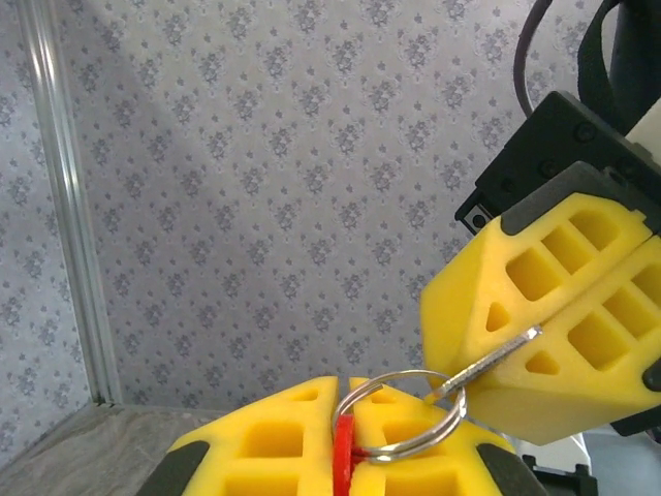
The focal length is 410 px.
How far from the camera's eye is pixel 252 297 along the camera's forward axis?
77.4 cm

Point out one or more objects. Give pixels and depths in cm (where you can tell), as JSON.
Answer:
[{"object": "thin silvery key", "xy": [494, 361], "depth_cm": 8.1}, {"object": "silvery split ring", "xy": [405, 413]}]

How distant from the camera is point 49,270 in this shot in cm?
74.0

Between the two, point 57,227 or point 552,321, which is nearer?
point 552,321

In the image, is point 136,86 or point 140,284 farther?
point 140,284

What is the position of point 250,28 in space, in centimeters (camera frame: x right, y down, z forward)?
(-14.1, -36.4, 66.5)

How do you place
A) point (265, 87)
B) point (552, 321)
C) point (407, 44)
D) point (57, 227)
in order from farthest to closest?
1. point (57, 227)
2. point (265, 87)
3. point (407, 44)
4. point (552, 321)

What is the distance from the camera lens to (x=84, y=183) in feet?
2.533

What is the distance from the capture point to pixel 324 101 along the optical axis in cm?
67.4

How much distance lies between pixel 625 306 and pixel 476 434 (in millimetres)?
54

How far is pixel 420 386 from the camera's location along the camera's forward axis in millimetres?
755

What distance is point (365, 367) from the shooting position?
76.9cm

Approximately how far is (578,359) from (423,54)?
2.127 feet

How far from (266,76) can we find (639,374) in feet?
2.285

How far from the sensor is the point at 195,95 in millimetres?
704

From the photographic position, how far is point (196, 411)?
2.492 feet

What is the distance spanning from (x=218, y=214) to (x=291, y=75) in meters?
0.276

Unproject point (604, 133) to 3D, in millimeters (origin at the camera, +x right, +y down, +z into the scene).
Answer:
(80, -34, 119)
